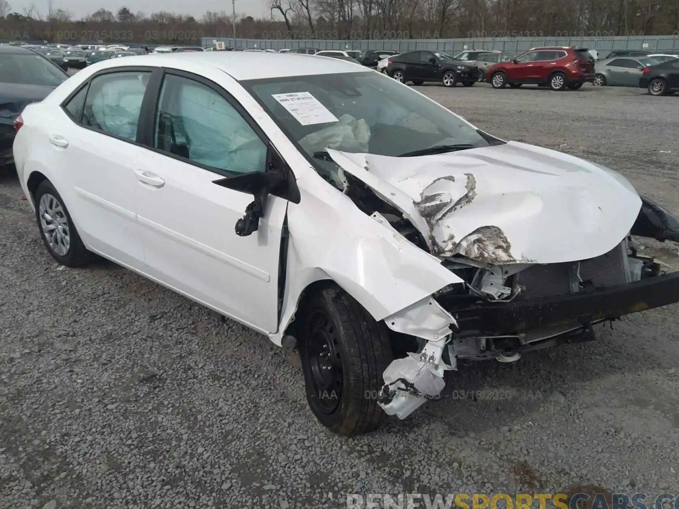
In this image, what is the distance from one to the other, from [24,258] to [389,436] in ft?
12.5

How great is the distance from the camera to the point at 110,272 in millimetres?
4717

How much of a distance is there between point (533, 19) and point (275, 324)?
65.4 meters

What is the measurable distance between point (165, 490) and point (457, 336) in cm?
140

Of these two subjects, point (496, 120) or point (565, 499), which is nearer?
point (565, 499)

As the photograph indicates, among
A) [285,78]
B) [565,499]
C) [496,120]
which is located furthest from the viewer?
[496,120]

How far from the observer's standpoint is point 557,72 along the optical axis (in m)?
21.6

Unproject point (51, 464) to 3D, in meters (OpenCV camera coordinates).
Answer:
(-1.29, 0.94, 2.64)

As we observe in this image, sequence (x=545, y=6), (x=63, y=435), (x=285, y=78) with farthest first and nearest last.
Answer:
(x=545, y=6)
(x=285, y=78)
(x=63, y=435)

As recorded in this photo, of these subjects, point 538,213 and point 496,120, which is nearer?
point 538,213

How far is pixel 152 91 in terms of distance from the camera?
3.60 meters

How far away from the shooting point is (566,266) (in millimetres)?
2644

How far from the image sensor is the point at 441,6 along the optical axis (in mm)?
63180

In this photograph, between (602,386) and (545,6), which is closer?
(602,386)

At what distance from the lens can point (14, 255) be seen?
5141 mm

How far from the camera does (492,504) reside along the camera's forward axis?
2394mm

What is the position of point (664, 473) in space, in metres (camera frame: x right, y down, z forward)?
(1.43, 0.97, 2.51)

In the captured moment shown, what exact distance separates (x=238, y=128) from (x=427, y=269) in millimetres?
1409

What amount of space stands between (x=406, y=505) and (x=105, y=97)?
3.30 m

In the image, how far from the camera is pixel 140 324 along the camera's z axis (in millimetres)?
3902

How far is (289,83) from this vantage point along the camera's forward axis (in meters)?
3.36

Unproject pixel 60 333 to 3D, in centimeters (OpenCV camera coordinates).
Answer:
(-180, 51, 378)

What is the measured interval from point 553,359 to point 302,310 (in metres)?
1.61
